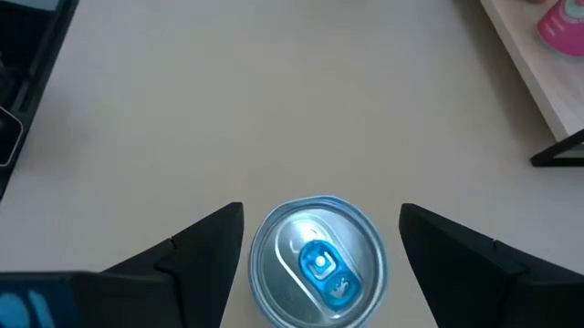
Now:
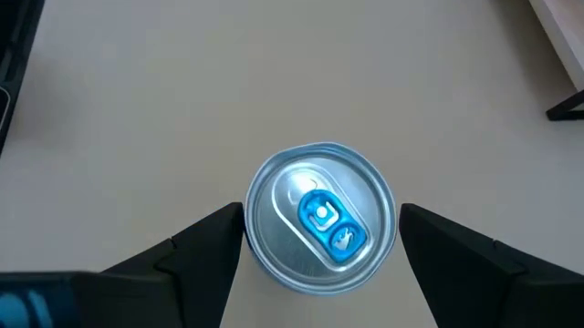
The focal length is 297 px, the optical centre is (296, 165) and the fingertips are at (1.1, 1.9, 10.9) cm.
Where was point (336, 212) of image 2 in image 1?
[333, 262]
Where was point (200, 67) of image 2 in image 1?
[206, 105]
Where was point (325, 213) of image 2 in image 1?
[323, 263]
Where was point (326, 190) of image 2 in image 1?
[325, 241]
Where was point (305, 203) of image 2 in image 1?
[305, 252]
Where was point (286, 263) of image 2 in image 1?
[284, 308]
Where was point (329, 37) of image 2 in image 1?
[329, 80]
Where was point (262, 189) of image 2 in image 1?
[266, 236]
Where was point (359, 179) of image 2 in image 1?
[358, 230]
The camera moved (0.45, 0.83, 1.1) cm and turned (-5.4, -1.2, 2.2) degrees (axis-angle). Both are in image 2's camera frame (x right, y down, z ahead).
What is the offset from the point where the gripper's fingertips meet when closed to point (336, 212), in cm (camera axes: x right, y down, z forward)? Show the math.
In image 1: (333, 262)
Lens distortion: small
Without the rotation = (333, 262) rotated by (5.4, 1.2, -2.2) degrees = (341, 231)
Disparity in y = 231 − 212 = 19 px
Pixels from centre = 231 − 165 = 66 px
Depth = (focal length × move down − pixels from centre × move ahead) / disparity = (297 × 0.83 − 66 × 1.1) / 19 = (246.51 − 72.6) / 19 = 173.91 / 19 = 9.2 cm
Right of the camera = (x − centre x) × depth / focal length = (336 − 296) × 9.2 / 297 = 1.2 cm
Down from the camera = (y − centre y) × depth / focal length = (212 − 165) × 9.2 / 297 = 1.5 cm
Offset = (right, down, depth) − fingertips = (1.2, 1.5, 9.2) − (1.1, 1.9, 10.9) = (0.1, -0.4, -1.7) cm
Between the fingers? yes
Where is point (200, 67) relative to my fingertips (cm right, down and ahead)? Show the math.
In image 1: (206, 105)
Lens distortion: small
Without the rotation = (206, 105) rotated by (5.4, 1.2, -2.2) degrees = (208, 79)
Disparity in y = 79 − 67 = 12 px
Pixels from centre = 79 − 165 = -86 px
Depth = (focal length × move down − pixels from centre × move ahead) / disparity = (297 × 0.83 − (-86) × 1.1) / 12 = (246.51 − (-94.6)) / 12 = 341.11 / 12 = 28.4 cm
Right of the camera = (x − centre x) × depth / focal length = (200 − 296) × 28.4 / 297 = -9.2 cm
Down from the camera = (y − centre y) × depth / focal length = (67 − 165) × 28.4 / 297 = -9.4 cm
Offset = (right, down, depth) − fingertips = (-9.2, -9.4, 28.4) − (1.1, 1.9, 10.9) = (-10.3, -11.3, 17.5) cm
Between the fingers? no
